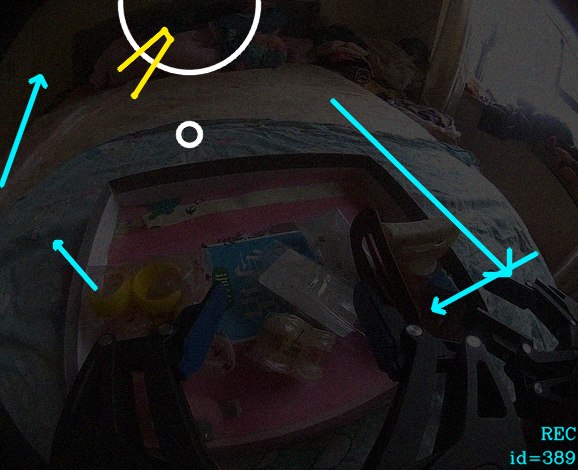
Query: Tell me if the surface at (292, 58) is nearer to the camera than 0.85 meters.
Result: no
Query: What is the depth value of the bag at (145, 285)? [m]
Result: 0.111
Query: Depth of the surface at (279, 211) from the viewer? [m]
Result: 0.217
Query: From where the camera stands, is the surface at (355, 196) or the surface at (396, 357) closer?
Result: surface at (396, 357)
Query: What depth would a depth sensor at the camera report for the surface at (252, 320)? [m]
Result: 0.141
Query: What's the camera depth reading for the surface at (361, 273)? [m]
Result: 0.160
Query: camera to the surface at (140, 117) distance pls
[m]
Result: 0.365
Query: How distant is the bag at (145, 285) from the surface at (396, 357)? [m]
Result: 0.134
